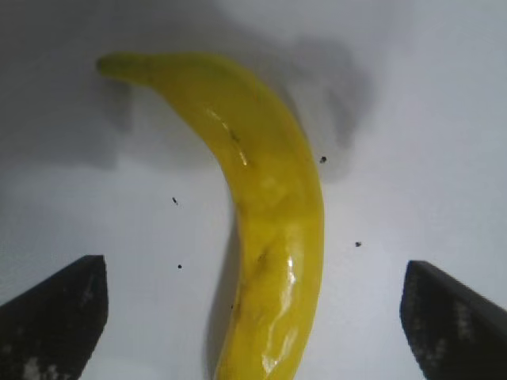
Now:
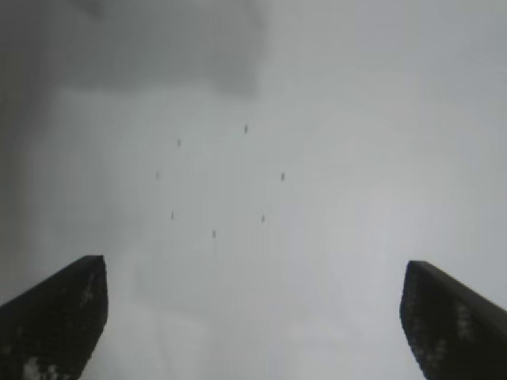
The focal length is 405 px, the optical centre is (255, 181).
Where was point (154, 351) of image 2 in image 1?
out of view
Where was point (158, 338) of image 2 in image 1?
out of view
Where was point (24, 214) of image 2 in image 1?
out of view
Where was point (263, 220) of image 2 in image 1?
hidden
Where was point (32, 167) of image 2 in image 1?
out of view
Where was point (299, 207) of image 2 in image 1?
[360, 305]
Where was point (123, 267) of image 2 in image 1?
hidden
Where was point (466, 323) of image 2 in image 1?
on the gripper
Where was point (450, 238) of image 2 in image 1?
out of view
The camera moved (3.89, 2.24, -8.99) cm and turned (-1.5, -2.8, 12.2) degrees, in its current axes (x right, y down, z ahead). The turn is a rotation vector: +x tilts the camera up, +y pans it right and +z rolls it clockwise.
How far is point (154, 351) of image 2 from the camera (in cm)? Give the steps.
Same point in image 1: out of view, so can't triangulate
Depth by eye ~ 30.9 cm
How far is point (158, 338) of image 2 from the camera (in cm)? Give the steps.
Same point in image 1: out of view, so can't triangulate
Depth by eye ~ 30.7 cm
